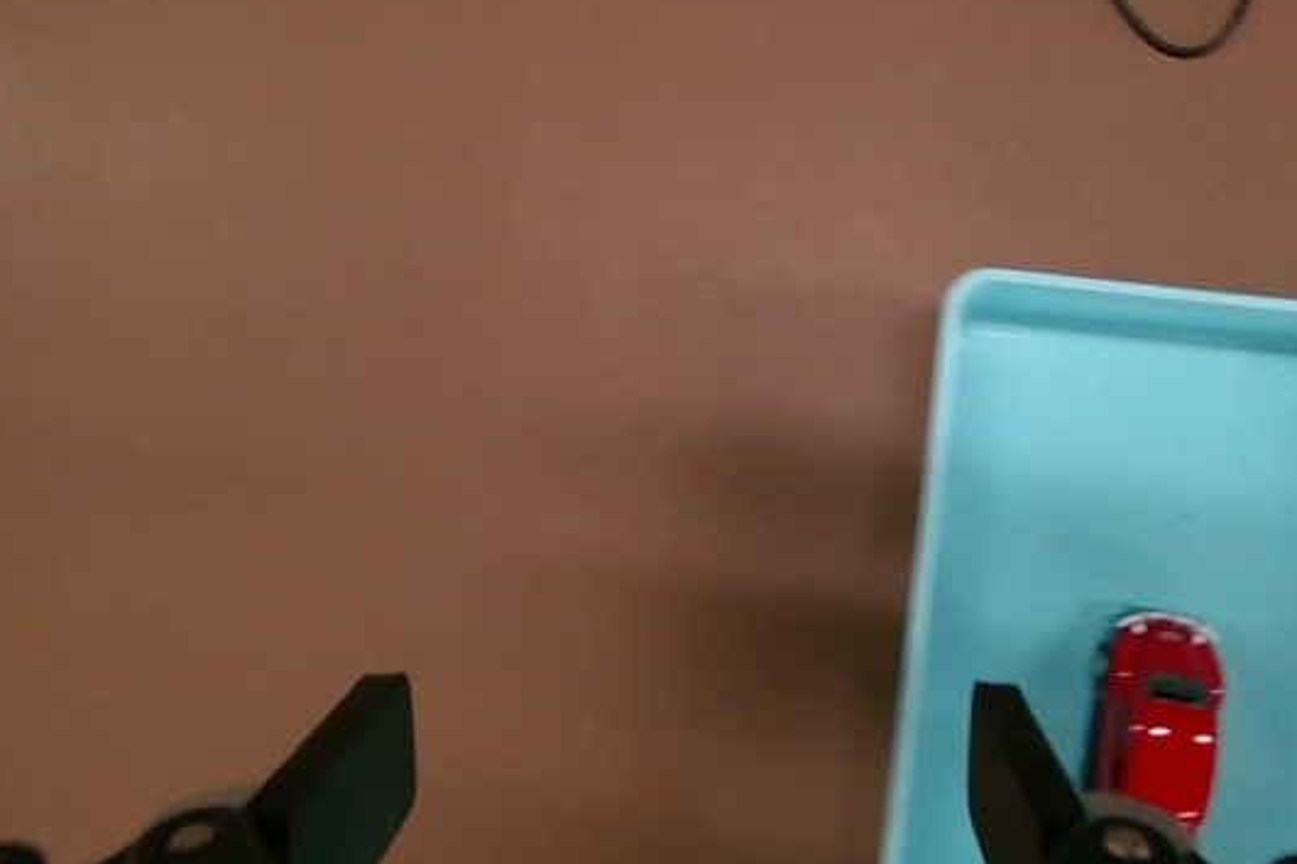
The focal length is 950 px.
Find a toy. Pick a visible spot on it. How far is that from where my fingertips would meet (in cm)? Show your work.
Where the fingertips would meet: pixel (699, 706), depth ≈ 16.4 cm
Toy: pixel (1158, 715), depth ≈ 35.8 cm
Forward = object depth − fingertip depth = 35.8 − 16.4 = 19.4 cm
Right of the fingertips ≈ 16.2 cm
Down from the fingertips ≈ 7.5 cm
Distance = √(forward² + right² + down²) = √(19.4² + 16.2² + 7.5²) = 26.4 cm
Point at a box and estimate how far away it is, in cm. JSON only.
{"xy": [1195, 432], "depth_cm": 39.3}
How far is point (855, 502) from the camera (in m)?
0.41
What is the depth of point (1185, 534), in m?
0.39
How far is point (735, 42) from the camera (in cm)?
41.7
